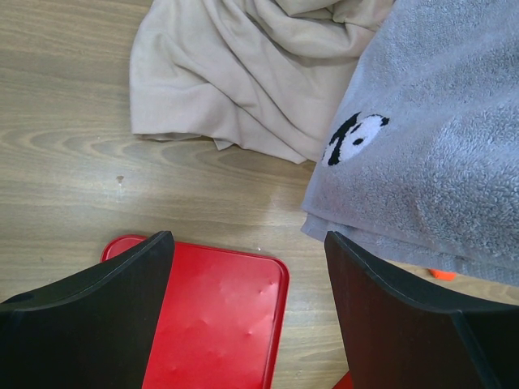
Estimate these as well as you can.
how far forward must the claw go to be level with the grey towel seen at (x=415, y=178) 0.4 inches
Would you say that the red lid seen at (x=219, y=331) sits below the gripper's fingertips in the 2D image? yes
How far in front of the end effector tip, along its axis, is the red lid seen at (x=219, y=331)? 0.8 inches
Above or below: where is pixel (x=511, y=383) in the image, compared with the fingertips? below
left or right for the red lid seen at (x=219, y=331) left
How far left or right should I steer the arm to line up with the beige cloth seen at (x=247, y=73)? 0.3 inches to the left
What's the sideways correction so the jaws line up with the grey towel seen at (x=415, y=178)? 2.8 inches to the right
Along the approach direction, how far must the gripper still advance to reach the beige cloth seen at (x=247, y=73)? 8.5 inches
